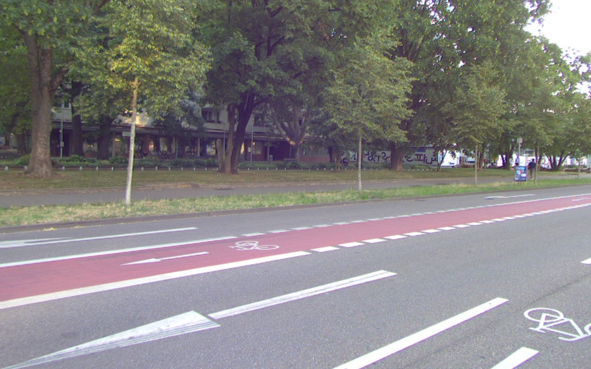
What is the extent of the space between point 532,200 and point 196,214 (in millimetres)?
13479

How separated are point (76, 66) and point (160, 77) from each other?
2784 mm

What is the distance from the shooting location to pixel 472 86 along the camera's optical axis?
29444mm

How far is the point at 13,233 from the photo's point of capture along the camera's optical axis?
858cm

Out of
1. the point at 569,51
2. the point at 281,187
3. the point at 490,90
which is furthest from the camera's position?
the point at 569,51

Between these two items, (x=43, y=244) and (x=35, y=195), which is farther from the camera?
(x=35, y=195)

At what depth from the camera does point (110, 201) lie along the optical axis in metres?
13.1

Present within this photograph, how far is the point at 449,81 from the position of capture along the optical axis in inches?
1155

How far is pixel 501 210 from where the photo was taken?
14574 millimetres

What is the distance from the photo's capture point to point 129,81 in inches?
474

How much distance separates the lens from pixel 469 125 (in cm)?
2633

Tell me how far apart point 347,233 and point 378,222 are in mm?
2046

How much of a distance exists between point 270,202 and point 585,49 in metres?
59.2

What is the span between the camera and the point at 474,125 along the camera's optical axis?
26227 millimetres

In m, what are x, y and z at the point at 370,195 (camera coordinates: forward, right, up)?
(18.17, 2.89, -0.39)

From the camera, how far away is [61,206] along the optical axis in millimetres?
11692

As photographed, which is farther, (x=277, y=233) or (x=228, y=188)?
(x=228, y=188)

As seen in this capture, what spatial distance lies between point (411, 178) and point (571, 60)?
3834cm

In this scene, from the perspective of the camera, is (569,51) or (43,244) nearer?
(43,244)

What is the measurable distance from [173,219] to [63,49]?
5260mm

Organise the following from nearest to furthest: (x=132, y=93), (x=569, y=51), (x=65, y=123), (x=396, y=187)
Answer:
1. (x=132, y=93)
2. (x=396, y=187)
3. (x=65, y=123)
4. (x=569, y=51)

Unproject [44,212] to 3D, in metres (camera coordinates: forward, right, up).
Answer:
(10.49, -5.97, -0.65)

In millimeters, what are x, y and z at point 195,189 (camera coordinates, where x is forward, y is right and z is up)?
(17598, -3924, -185)
